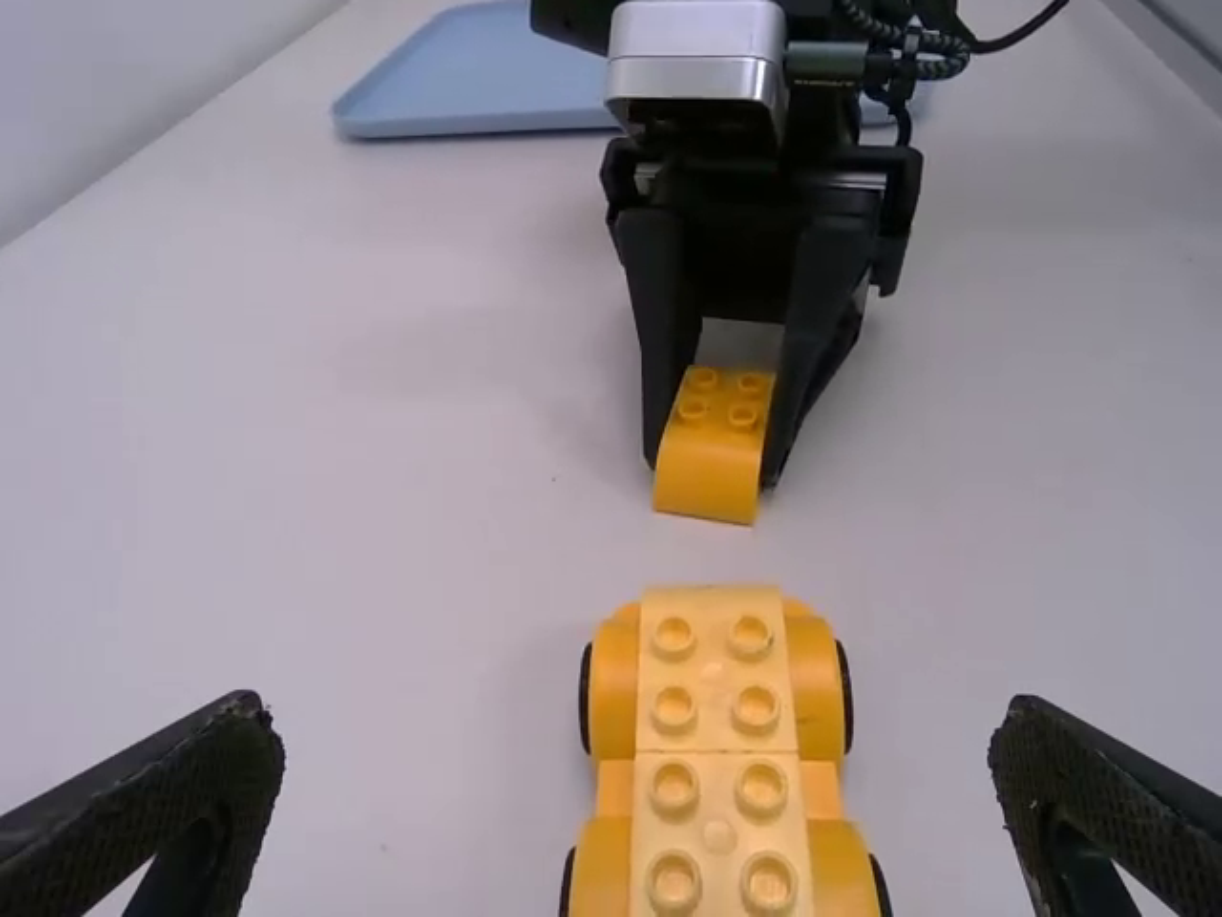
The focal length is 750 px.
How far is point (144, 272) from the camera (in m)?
0.386
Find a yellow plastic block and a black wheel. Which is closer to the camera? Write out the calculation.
Yellow plastic block: at (711, 453), depth ≈ 22.8 cm
Black wheel: at (846, 679), depth ≈ 17.0 cm
Compare the depths: 17.0 < 22.8
Closer: black wheel
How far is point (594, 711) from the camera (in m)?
0.163
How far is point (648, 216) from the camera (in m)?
0.232
